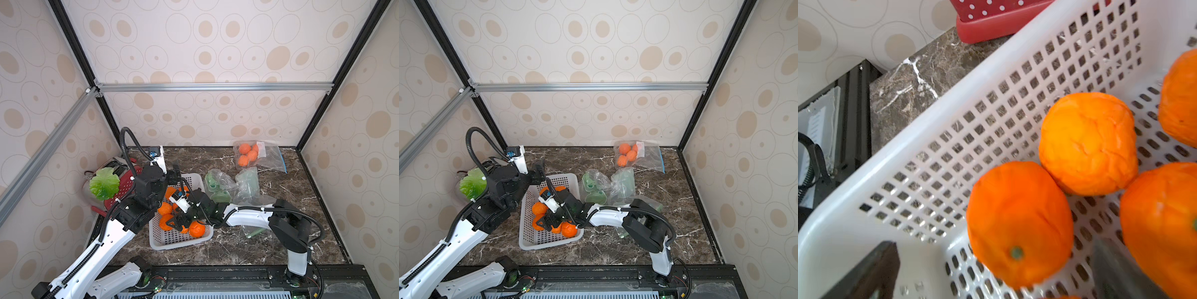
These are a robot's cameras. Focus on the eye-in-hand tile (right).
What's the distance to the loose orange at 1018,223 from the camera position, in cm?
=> 12.4 centimetres
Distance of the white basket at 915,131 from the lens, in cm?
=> 14.6 centimetres
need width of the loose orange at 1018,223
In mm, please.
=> 63 millimetres
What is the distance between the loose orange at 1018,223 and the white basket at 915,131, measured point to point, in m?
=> 0.081 metres
